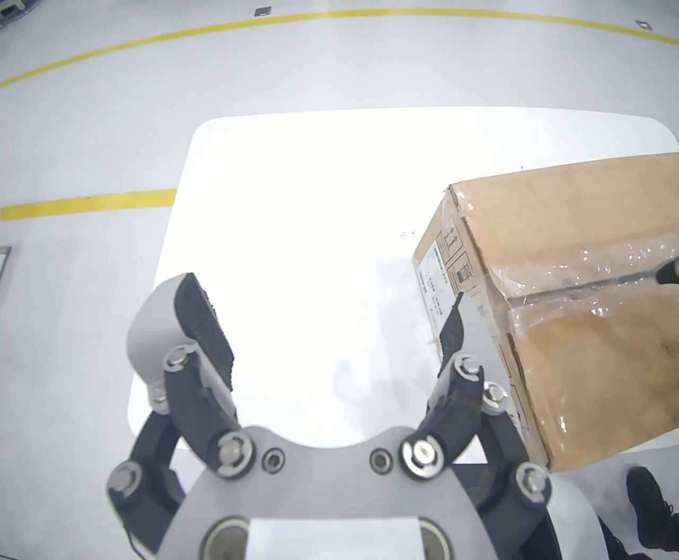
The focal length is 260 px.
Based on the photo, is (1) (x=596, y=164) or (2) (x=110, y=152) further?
(2) (x=110, y=152)

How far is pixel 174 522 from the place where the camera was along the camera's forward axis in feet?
0.155

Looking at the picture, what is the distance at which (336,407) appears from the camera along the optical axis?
332mm

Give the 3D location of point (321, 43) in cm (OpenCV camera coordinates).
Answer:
(-5.5, -149.3, 150.8)

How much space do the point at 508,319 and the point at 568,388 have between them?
2.43 inches

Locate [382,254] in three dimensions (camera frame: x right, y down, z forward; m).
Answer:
(0.080, -0.043, 0.392)

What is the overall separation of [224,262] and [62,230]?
4.752ft

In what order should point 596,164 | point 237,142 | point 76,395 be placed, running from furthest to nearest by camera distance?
1. point 76,395
2. point 237,142
3. point 596,164

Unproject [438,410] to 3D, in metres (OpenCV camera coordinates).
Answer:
(0.031, 0.037, 0.072)

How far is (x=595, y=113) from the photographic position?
447 millimetres

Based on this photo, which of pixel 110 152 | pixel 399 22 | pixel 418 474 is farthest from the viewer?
pixel 399 22

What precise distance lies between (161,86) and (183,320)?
2.090m

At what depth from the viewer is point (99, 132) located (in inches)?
54.68

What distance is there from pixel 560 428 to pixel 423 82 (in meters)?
1.747

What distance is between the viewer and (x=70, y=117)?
4.755 feet

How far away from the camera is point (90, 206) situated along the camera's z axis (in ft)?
4.041

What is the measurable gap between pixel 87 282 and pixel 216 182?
1.125 m

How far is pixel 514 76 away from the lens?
4.447 feet

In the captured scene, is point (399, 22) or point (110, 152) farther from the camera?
point (399, 22)

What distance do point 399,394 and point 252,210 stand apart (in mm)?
367

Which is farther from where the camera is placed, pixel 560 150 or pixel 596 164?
pixel 560 150

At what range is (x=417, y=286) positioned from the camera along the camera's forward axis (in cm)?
37.2

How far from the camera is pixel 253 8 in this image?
1.678 m
